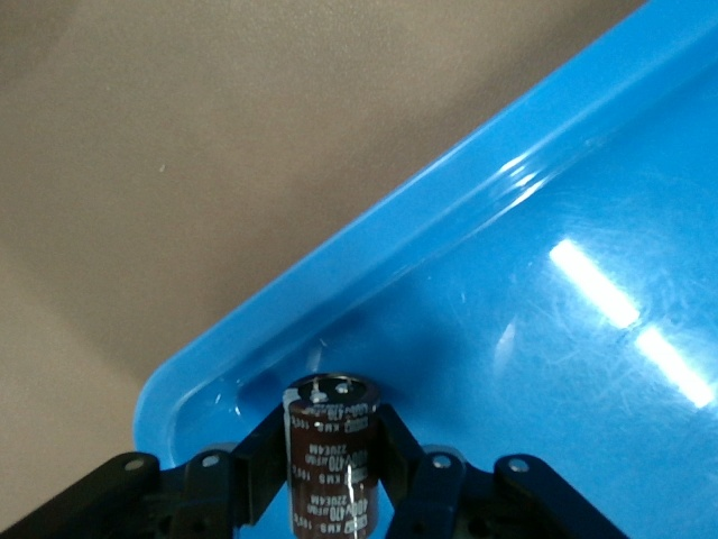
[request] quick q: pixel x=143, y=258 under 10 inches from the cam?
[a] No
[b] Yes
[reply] b
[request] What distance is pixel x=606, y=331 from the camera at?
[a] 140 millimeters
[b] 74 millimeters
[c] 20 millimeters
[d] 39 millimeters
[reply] a
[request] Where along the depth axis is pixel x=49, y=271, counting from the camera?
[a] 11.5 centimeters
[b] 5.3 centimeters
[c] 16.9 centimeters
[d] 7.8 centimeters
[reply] c
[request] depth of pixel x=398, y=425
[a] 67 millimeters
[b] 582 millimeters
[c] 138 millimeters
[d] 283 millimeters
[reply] c
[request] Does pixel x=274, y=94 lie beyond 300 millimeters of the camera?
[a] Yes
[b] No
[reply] b
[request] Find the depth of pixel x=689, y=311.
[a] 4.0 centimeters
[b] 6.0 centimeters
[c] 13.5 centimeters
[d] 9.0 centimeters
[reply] c
